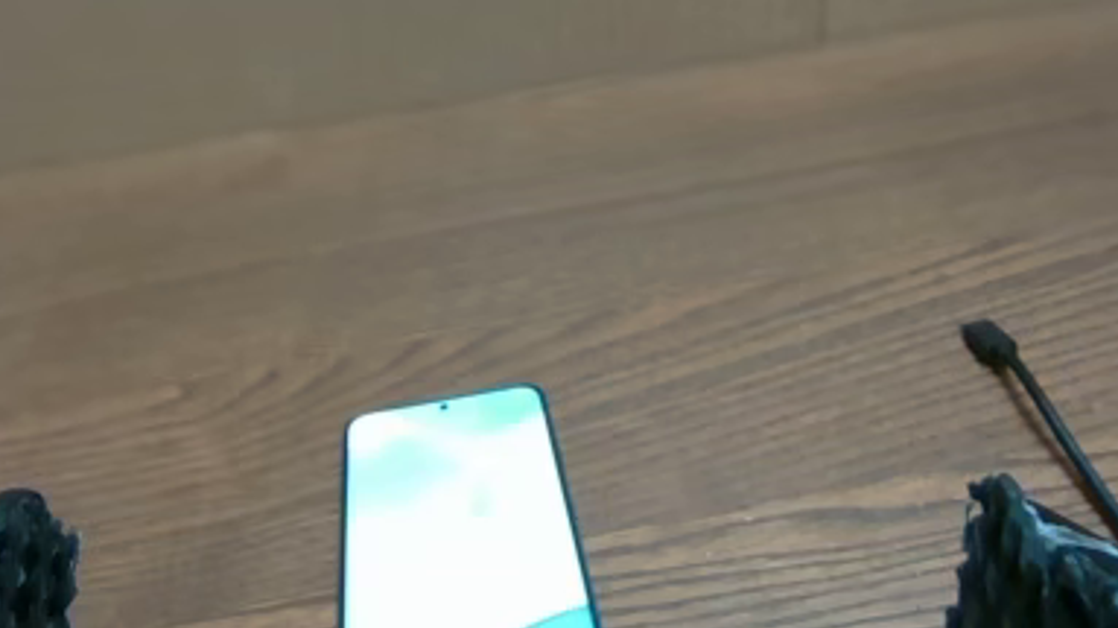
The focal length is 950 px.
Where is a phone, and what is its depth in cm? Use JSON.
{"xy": [471, 571], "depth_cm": 29.0}
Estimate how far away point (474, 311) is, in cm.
42.1
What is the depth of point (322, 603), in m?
0.29
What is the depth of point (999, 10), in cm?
66.3
